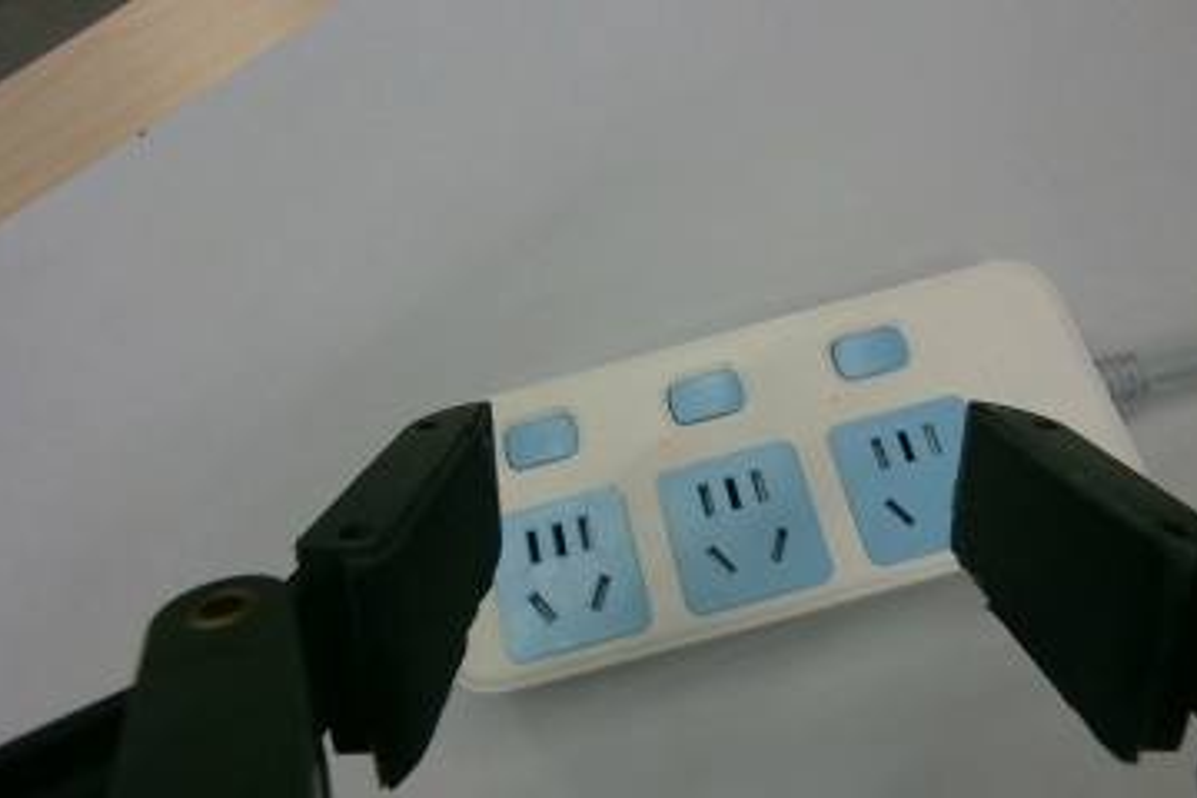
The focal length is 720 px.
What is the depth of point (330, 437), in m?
0.217
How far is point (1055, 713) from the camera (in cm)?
17.7
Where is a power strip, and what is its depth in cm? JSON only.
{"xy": [726, 470], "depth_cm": 17.1}
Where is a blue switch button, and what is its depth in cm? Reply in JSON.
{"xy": [869, 354], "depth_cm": 17.7}
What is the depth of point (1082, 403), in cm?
17.4
